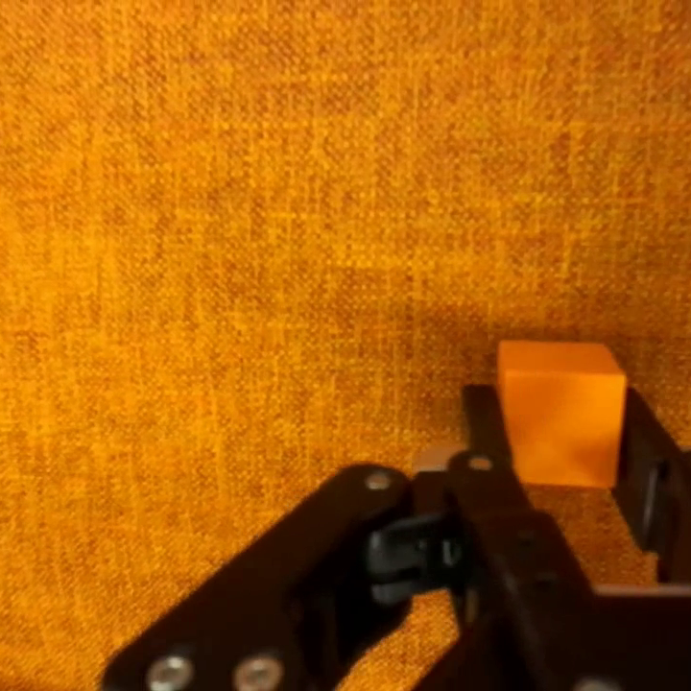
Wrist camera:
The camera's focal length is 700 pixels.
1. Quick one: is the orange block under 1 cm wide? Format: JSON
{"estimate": false}
